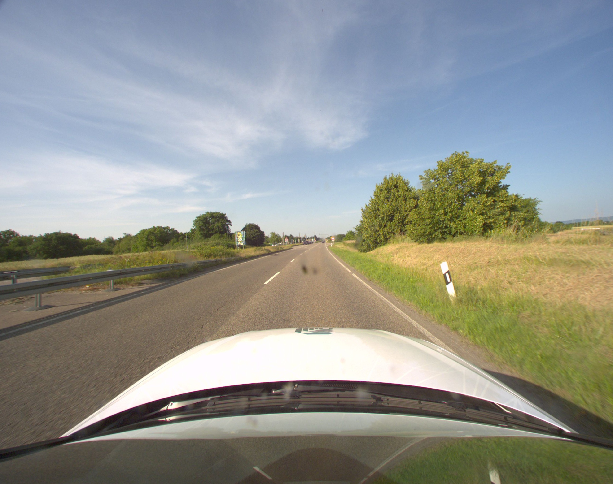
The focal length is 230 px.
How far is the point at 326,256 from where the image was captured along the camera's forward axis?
70.9 feet

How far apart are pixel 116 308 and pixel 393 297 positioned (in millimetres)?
6804

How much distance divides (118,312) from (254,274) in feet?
18.6

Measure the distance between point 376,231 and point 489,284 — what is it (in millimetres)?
20654

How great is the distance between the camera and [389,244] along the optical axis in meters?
22.4

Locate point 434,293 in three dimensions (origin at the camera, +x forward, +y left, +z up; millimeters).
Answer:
(5452, -2941, -1236)

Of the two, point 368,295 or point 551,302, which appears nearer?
point 551,302

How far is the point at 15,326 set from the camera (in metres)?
4.32

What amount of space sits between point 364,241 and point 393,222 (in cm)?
376

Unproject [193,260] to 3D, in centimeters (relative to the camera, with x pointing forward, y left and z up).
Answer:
(1278, 656, -111)

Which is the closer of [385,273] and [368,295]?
[368,295]

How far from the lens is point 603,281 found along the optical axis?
12.8 feet

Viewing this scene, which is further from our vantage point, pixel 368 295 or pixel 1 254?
pixel 1 254

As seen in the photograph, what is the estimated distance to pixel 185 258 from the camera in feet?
42.6

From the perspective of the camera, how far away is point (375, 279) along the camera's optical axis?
8.52 m

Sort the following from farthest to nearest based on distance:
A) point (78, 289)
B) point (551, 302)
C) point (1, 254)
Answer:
point (1, 254), point (78, 289), point (551, 302)

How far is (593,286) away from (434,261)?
5610 millimetres

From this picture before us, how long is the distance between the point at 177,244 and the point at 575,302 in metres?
90.2

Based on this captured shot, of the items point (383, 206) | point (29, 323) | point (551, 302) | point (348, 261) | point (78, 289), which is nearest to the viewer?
point (551, 302)

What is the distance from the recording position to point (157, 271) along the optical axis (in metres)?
9.40

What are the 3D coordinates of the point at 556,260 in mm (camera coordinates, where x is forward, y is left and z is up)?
(4954, -5312, -423)

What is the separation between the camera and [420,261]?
10.5 m

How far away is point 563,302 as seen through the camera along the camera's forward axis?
377 cm
